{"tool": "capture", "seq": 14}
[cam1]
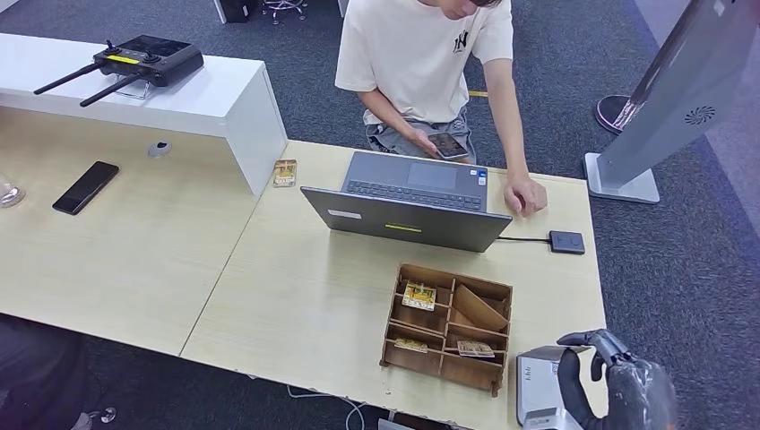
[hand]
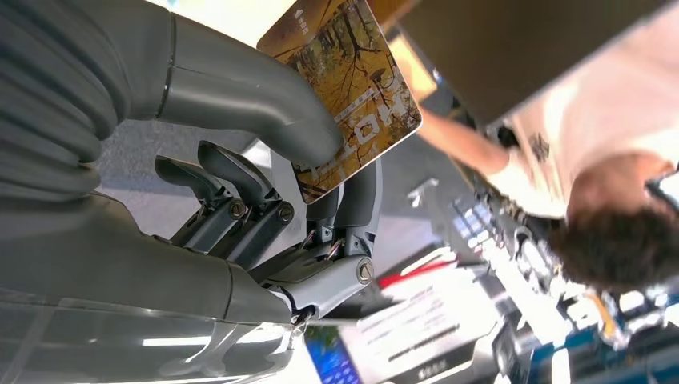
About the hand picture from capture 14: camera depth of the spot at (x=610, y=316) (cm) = 178
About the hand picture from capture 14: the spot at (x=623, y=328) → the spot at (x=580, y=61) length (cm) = 212
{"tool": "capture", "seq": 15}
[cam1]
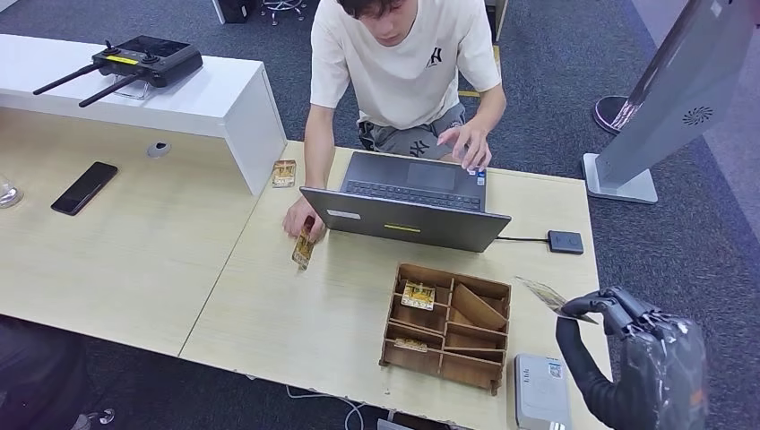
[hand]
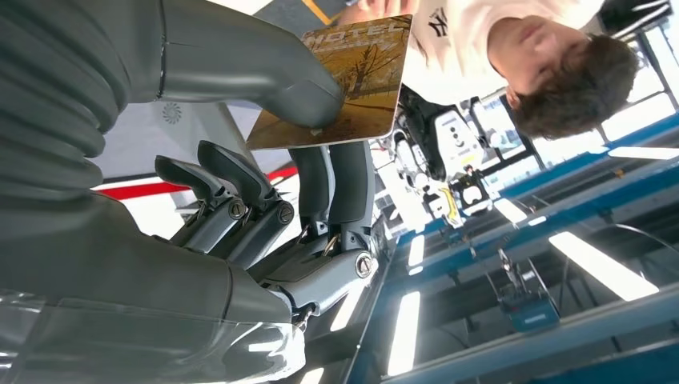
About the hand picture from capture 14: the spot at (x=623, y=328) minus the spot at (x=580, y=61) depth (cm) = 149
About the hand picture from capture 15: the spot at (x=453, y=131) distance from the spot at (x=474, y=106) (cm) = 29
